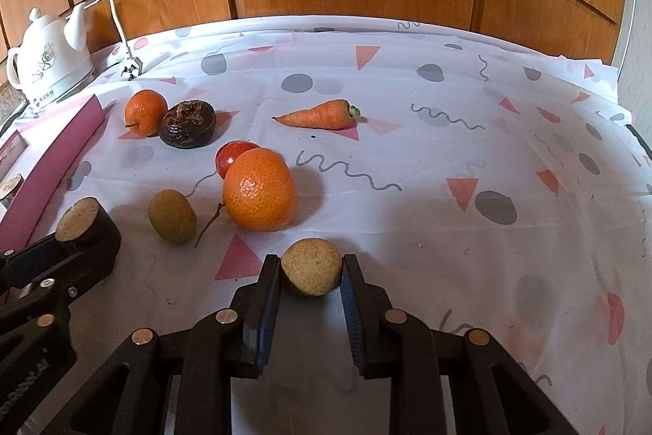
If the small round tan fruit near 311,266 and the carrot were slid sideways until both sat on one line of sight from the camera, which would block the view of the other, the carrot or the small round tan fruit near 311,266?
the small round tan fruit
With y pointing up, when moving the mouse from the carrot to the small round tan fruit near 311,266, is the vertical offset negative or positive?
negative
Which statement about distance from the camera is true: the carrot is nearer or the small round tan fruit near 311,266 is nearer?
the small round tan fruit is nearer
